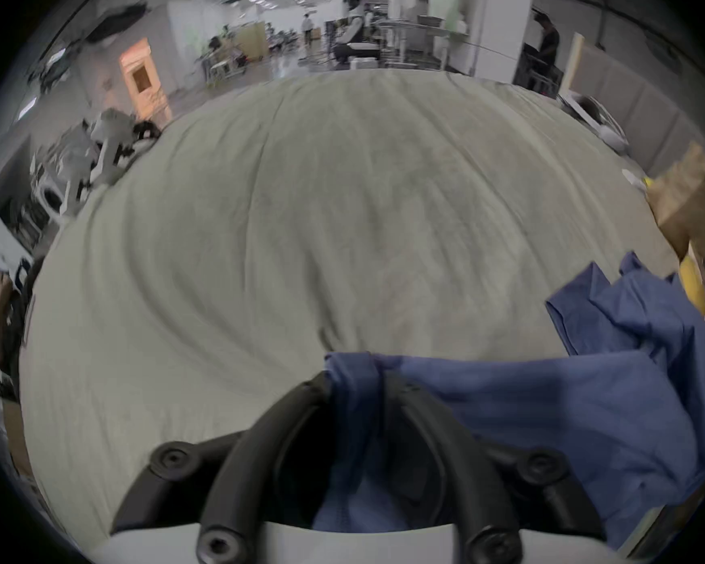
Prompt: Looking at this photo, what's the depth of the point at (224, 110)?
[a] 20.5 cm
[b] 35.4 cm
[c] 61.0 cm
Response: b

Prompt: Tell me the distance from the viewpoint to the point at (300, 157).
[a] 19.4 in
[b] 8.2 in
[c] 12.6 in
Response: b

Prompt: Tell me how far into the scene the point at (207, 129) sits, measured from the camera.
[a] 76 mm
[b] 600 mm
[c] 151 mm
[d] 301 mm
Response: d

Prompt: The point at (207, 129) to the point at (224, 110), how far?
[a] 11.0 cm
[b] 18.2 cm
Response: a

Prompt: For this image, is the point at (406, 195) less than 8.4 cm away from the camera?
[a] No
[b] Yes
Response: a

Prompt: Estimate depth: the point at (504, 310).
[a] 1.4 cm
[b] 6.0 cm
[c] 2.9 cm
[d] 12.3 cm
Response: d

